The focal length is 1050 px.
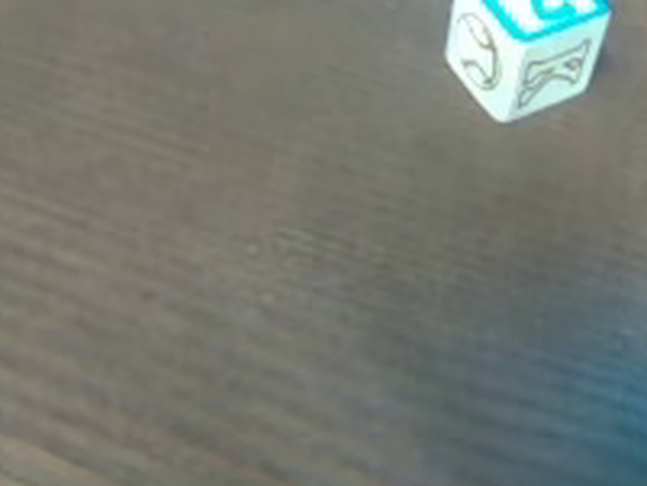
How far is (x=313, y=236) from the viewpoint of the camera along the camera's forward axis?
0.252 m

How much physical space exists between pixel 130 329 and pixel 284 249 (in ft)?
0.131

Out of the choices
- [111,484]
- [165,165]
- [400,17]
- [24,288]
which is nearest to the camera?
[111,484]

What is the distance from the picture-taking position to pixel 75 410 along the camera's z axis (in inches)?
8.91

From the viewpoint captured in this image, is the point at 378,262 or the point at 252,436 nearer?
the point at 252,436

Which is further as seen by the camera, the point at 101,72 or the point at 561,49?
the point at 101,72

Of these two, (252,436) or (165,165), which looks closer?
(252,436)

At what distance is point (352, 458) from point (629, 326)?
0.072 metres

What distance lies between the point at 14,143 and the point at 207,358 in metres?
0.078

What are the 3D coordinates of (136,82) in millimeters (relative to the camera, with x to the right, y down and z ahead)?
(-48, -42, 278)

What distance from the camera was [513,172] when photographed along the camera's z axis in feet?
0.867

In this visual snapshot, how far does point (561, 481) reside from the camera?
21.8 cm

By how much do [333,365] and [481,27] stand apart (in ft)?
0.303

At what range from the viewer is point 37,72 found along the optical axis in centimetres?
27.9

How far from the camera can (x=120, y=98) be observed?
0.901 feet

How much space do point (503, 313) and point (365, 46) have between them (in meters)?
0.090

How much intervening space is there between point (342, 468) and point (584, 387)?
0.057 meters

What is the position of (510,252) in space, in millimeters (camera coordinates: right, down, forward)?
(45, 2, 251)

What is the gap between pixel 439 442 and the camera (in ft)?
0.731

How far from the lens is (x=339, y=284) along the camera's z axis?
244 mm

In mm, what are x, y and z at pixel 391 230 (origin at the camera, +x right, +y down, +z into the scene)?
(17, -3, 253)

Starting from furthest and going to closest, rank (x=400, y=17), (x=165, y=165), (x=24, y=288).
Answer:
(x=400, y=17)
(x=165, y=165)
(x=24, y=288)

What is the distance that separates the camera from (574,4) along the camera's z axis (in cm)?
25.4
